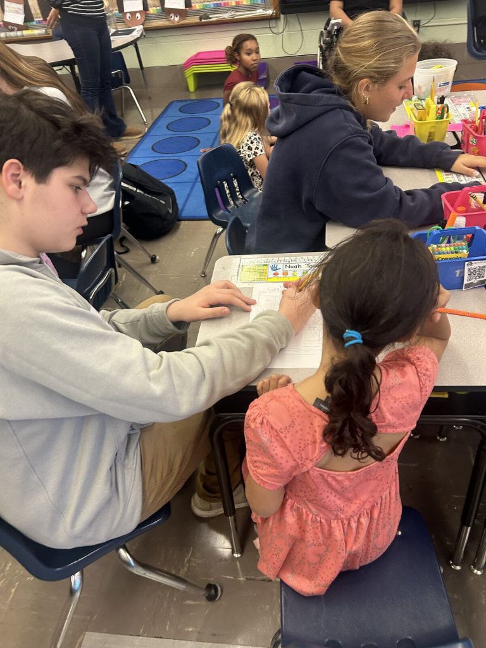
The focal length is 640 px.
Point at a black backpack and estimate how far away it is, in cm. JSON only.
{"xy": [146, 204], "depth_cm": 330.2}
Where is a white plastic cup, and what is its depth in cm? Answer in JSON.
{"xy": [434, 75], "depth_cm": 250.5}
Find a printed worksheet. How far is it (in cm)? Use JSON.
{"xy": [300, 342], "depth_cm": 166.8}
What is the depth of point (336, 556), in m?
1.51
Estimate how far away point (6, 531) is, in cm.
145.7
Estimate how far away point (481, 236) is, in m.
1.68
